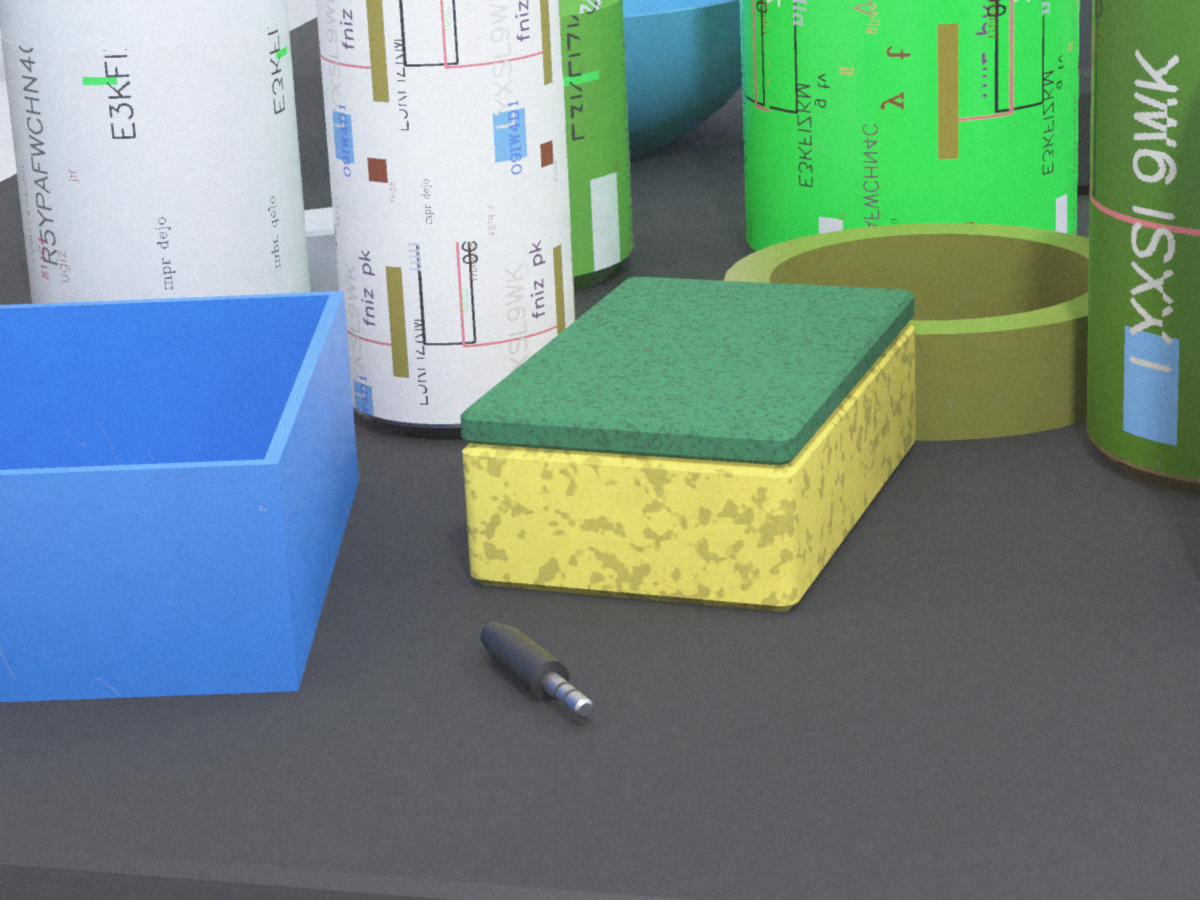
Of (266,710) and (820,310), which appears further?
(820,310)

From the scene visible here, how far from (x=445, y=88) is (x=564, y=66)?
0.12 m

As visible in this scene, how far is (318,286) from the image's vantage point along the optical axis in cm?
69.4

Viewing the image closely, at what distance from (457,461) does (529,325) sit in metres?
0.04

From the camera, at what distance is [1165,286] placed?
0.53m

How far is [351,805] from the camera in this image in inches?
16.81

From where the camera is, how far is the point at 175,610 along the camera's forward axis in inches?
18.35

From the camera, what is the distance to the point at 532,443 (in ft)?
1.64

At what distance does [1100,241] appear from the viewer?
0.55 meters

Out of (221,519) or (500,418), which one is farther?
(500,418)

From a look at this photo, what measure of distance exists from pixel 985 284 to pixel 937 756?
9.59 inches

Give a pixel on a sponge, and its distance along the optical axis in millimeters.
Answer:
(692, 442), 488 millimeters

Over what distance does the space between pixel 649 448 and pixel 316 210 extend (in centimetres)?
24.4

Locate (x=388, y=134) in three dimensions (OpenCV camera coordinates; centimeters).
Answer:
(-4.5, -6.7, 57.5)

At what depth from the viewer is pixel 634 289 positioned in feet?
1.90

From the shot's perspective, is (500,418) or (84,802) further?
(500,418)

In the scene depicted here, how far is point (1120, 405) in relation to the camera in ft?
1.80

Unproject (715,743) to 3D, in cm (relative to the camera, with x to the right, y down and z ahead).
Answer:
(1.9, 4.8, 44.3)
